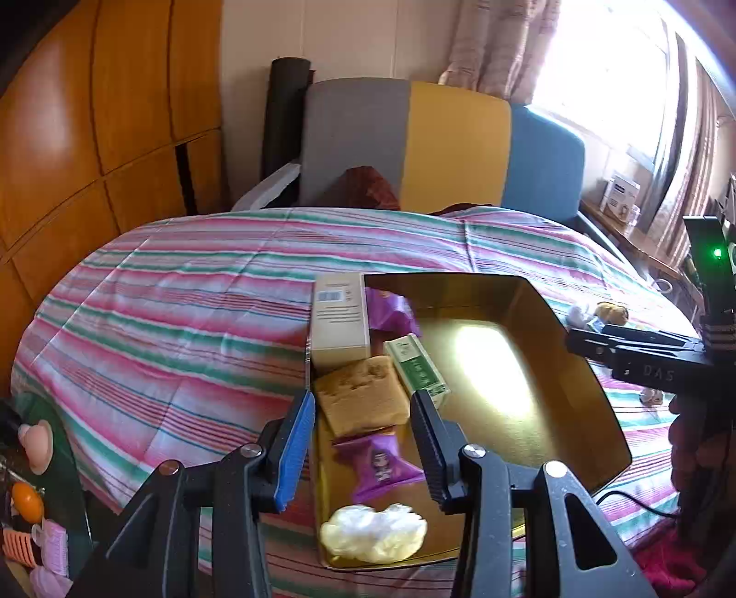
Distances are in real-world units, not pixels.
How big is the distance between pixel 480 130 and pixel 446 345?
0.894 m

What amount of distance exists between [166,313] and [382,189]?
2.496 ft

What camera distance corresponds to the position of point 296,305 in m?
0.347

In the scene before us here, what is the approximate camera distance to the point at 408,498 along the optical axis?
7.56 inches

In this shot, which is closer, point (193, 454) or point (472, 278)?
point (193, 454)

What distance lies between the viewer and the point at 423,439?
88 mm

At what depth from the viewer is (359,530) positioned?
14.2 centimetres

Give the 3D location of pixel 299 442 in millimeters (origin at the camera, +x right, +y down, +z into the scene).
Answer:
(-20, 38, 82)

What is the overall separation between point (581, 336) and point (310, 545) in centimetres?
24.6

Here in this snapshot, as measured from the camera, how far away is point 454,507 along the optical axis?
6.1 centimetres

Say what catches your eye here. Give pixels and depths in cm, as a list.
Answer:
- gold tray (543, 368): 28.5 cm
- beige box (341, 318): 25.3 cm
- green box (416, 368): 23.9 cm
- striped bedspread (184, 299): 34.9 cm
- brown cake packet (364, 396): 21.8 cm

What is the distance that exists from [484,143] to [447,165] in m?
0.169

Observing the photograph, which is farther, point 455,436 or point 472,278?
point 472,278

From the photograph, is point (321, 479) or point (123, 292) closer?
point (321, 479)

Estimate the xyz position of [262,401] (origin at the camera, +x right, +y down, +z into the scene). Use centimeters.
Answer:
(-9.4, 7.6, 25.0)

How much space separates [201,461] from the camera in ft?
0.646

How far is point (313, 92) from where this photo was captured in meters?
0.770

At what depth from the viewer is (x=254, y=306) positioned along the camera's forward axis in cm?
34.3
